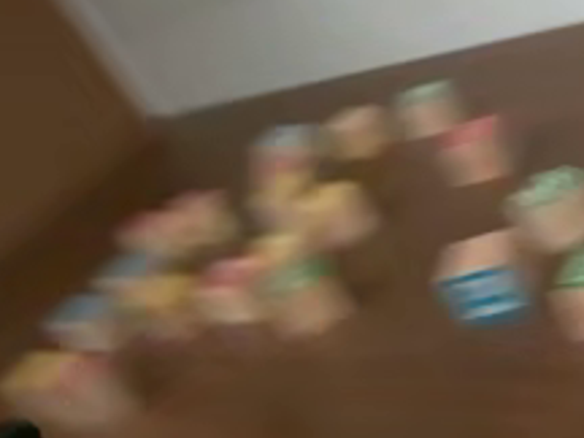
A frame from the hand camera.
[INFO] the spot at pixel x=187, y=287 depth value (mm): 611
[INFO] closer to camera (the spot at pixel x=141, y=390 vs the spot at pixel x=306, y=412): spot at pixel x=306, y=412
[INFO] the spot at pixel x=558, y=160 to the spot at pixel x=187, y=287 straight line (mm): 257
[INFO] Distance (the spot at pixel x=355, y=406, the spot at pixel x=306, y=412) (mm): 31
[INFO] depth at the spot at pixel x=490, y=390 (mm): 391
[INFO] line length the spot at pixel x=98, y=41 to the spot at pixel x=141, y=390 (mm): 659
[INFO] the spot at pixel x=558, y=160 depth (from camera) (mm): 521
